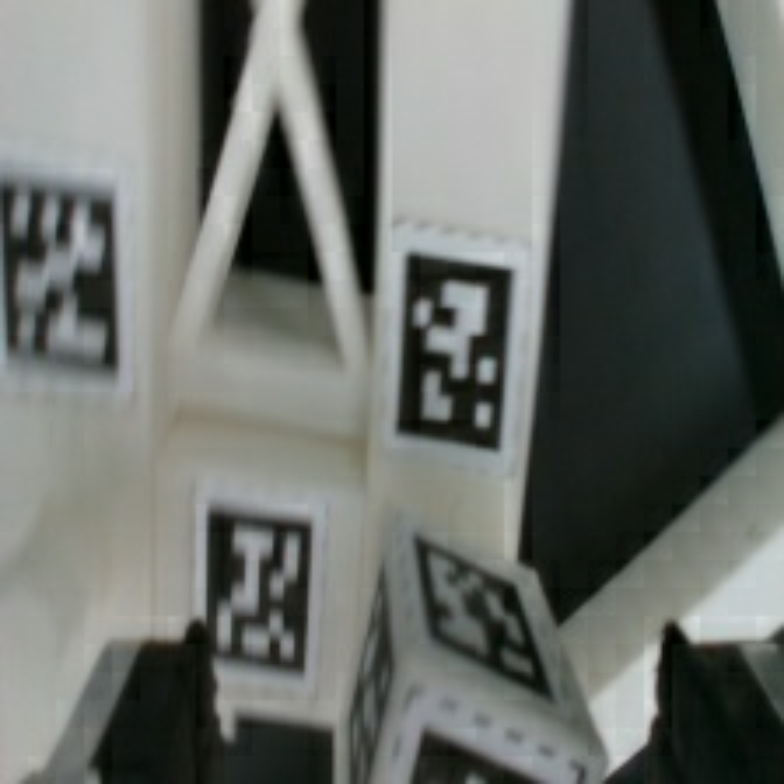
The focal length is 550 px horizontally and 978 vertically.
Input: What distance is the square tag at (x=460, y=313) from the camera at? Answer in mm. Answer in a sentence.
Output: The depth is 101 mm.
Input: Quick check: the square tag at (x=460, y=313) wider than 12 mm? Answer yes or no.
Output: yes
